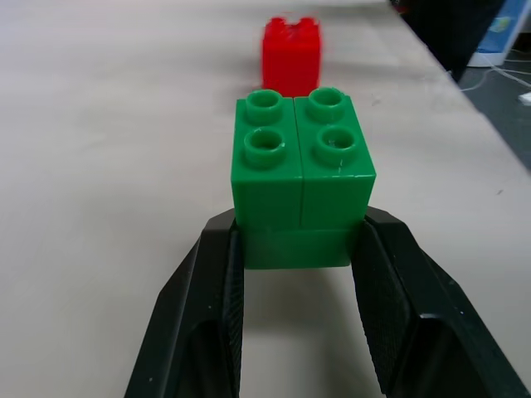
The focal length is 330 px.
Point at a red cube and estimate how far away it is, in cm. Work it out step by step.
Pixel: (290, 54)
Edges: (261, 57), (321, 57)
Span in the image = 321 - 261 = 60 px
Real span ≈ 2.9 cm
Depth = focal length * real span / span in the image = 330 * 2.9 / 60 = 15.9 cm
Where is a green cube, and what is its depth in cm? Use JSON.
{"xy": [303, 177], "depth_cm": 7.4}
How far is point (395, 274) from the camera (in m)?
0.065
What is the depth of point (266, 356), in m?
0.088
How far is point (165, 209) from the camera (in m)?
0.127
